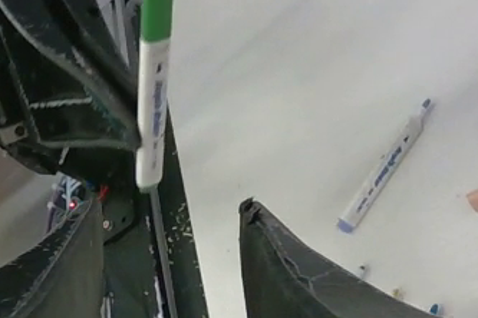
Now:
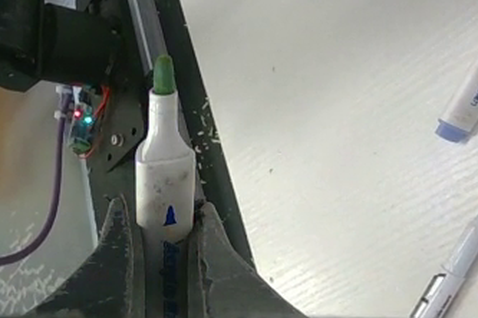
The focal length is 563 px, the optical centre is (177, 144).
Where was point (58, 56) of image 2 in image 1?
[79, 155]
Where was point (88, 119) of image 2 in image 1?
[81, 209]
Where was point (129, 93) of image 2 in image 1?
[123, 193]
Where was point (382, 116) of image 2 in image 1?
[306, 218]
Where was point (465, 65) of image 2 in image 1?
[355, 192]
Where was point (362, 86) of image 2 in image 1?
[296, 200]
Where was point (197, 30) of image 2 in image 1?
[185, 156]
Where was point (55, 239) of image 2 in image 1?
hidden
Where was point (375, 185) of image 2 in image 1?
hidden
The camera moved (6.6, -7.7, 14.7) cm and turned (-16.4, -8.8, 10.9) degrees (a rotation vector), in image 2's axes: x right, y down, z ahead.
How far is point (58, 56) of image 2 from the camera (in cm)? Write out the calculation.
Same point in image 1: (79, 155)
Lens distortion: small
Without the rotation = (79, 155) rotated by (16.4, 8.8, -10.9) degrees = (153, 3)
Disparity in x = 153 - 58 = 95 px
Pixels from centre = 153 - 177 = -24 px
Depth = (focal length × move right - pixels from centre × move ahead) / disparity = (563 × 6.6 - (-24) × 14.7) / 95 = (3715.8 - (-352.8)) / 95 = 4068.6 / 95 = 42.8 cm
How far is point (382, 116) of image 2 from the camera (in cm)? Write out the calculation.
Same point in image 1: (306, 218)
Lens distortion: small
Without the rotation = (306, 218) rotated by (16.4, 8.8, -10.9) degrees = (400, 20)
Disparity in y = 20 - 116 = -96 px
Pixels from centre = 20 - 144 = -124 px
Depth = (focal length × move down - pixels from centre × move ahead) / disparity = (563 × (-7.7) - (-124) × 14.7) / (-96) = (-4335.1 - (-1822.8)) / (-96) = -2512.3 / (-96) = 26.2 cm
